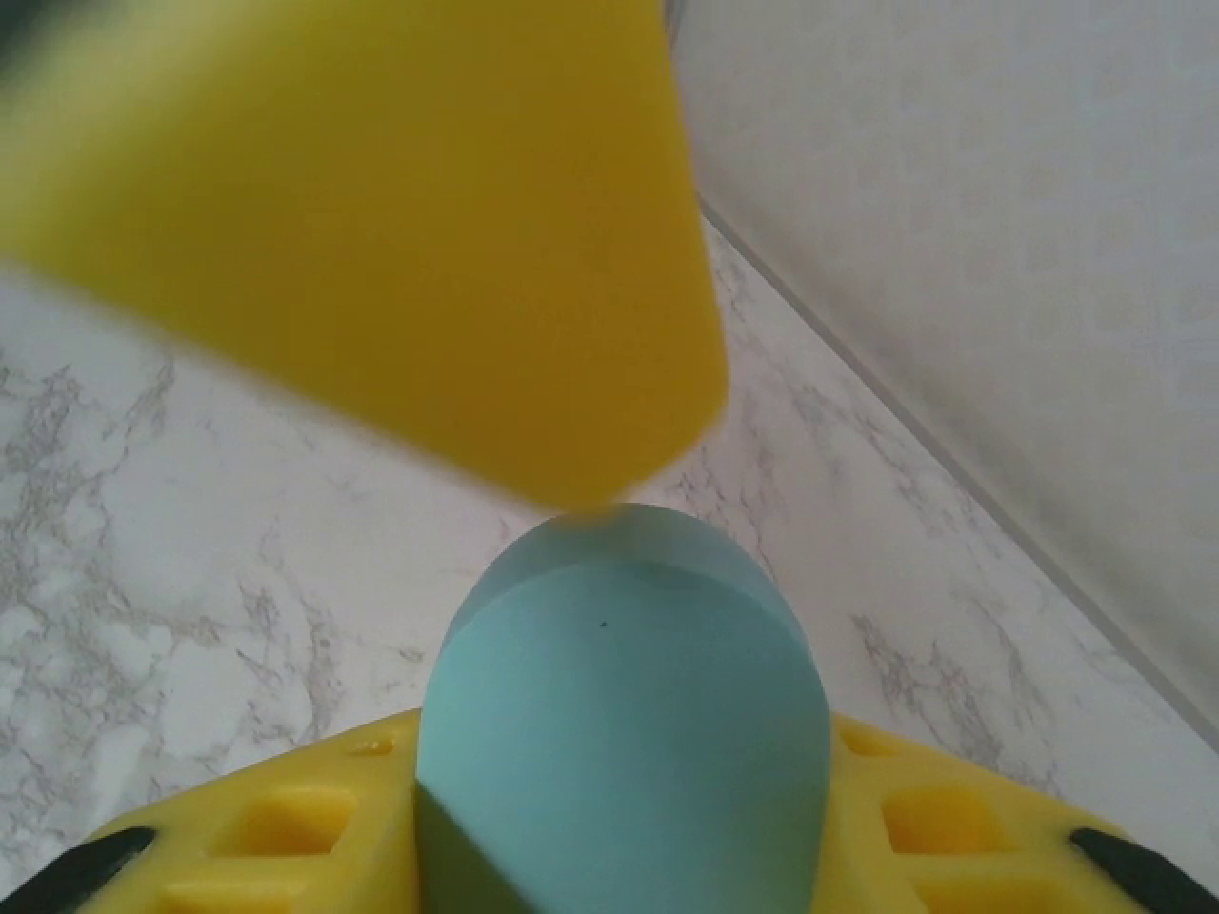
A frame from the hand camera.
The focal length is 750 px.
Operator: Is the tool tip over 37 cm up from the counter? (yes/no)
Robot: No.
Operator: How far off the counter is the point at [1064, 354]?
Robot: Roughly 11.2 cm.
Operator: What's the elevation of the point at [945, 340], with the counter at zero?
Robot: Roughly 5.8 cm.
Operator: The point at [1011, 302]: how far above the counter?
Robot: Roughly 11.7 cm.
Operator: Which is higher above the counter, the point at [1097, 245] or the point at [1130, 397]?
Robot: The point at [1097, 245].
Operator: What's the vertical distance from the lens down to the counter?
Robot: Roughly 38.0 cm.
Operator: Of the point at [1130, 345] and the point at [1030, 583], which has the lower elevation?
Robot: The point at [1030, 583].
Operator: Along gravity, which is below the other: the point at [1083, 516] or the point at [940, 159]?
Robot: The point at [1083, 516].
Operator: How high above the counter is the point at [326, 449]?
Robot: Roughly 0.0 cm.
